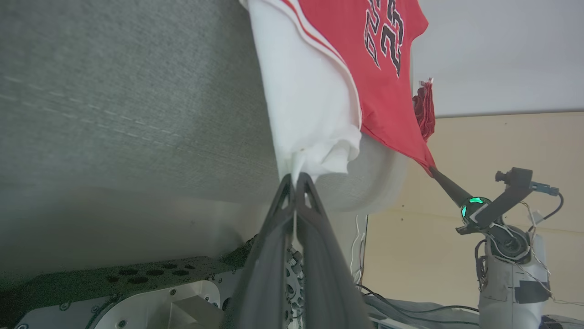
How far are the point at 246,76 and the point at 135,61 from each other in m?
0.067

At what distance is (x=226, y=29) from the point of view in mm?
132

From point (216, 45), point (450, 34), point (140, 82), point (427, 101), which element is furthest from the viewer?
point (450, 34)

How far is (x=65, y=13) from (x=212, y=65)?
6.7 centimetres

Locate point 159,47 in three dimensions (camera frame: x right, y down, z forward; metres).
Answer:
(-0.066, -0.063, 0.108)

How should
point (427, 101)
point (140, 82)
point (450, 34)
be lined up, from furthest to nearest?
point (450, 34)
point (427, 101)
point (140, 82)

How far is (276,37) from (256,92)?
0.052 meters

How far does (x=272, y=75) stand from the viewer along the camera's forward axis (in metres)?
0.113

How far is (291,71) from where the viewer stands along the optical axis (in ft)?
0.397

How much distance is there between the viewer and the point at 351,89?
149 millimetres

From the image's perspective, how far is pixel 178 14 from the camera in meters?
0.111

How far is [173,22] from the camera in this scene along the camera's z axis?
109 millimetres

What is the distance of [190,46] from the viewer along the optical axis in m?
0.119

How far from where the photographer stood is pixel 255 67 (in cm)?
15.4

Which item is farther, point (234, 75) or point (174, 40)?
point (234, 75)

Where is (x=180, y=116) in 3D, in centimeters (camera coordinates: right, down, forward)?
(-6.5, -3.4, 12.9)

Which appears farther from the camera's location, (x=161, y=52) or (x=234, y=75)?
(x=234, y=75)

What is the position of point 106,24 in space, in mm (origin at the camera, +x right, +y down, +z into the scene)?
(-78, -63, 88)

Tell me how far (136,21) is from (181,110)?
0.046 meters

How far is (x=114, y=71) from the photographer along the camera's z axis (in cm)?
9.9

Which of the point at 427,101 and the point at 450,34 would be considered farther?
the point at 450,34

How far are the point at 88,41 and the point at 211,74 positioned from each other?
5.9 cm

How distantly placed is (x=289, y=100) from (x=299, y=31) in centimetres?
4.1
